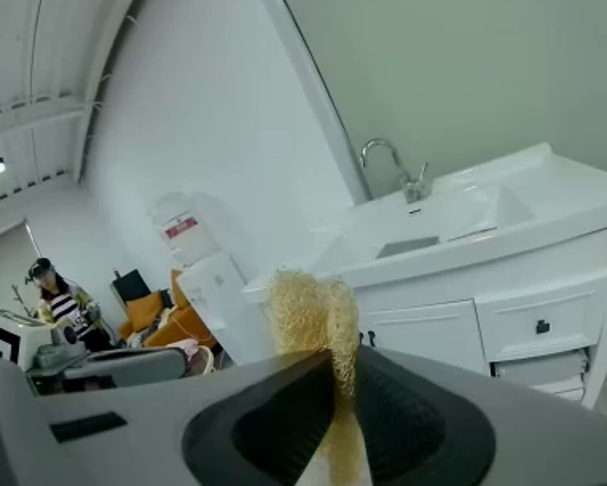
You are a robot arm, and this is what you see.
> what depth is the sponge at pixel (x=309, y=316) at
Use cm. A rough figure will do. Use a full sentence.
The distance from the camera to the sponge at pixel (x=309, y=316) is 11 cm.
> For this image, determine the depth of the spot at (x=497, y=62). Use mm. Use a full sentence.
The range from the camera to the spot at (x=497, y=62) is 584 mm.
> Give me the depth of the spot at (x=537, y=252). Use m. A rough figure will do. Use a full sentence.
The distance between the lens and the spot at (x=537, y=252) is 0.32 m.
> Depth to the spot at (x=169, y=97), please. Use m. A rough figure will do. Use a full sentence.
Along the camera's viewing axis, the spot at (x=169, y=97) is 1.34 m out.
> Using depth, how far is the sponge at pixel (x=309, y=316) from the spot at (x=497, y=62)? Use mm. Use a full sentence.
Taking depth into account, the sponge at pixel (x=309, y=316) and the spot at (x=497, y=62) are 1114 mm apart.
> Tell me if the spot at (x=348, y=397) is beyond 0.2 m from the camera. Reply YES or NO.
NO
